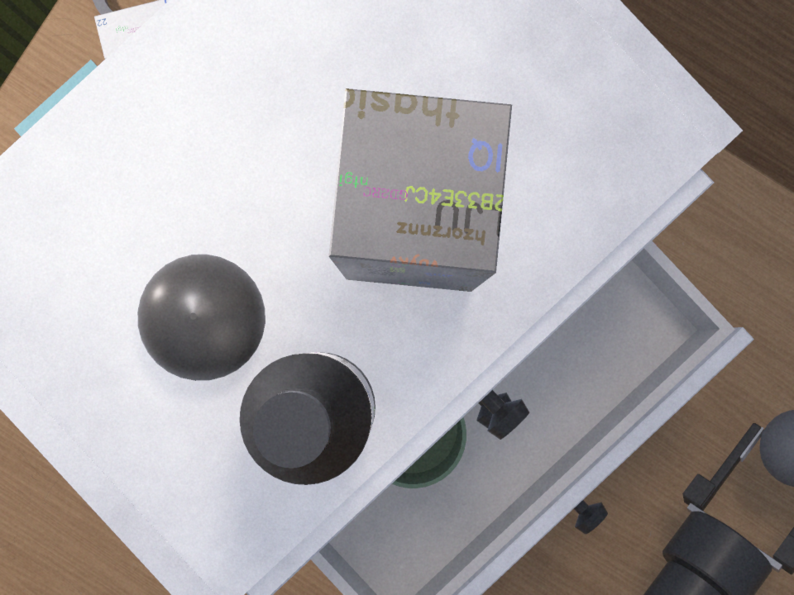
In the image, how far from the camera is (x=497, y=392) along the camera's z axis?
121.3 centimetres

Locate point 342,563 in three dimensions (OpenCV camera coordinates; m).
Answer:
(-0.042, 0.206, 1.185)

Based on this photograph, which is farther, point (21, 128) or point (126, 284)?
point (21, 128)

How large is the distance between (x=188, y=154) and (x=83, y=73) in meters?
0.70

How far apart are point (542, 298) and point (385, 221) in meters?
0.23

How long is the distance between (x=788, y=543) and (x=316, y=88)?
65.2cm

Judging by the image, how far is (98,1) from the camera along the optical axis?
147.6 cm

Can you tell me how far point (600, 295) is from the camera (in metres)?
1.22

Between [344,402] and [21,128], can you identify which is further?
[21,128]

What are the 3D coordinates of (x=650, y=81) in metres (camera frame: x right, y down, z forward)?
(0.139, -0.119, 0.841)

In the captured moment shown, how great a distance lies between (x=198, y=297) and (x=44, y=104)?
78.6 cm

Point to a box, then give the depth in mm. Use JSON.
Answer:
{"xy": [419, 189], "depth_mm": 623}

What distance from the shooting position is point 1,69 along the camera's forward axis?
2220mm

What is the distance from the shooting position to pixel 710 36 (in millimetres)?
2364

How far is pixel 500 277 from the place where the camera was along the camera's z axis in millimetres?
838

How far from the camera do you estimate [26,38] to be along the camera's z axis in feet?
7.36

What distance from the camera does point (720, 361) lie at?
1.11 meters
